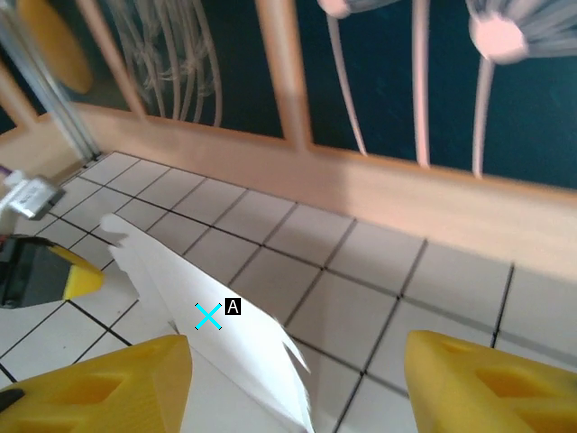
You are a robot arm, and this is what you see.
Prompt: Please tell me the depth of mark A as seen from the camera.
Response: 30.7 centimeters.

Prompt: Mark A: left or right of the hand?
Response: Left.

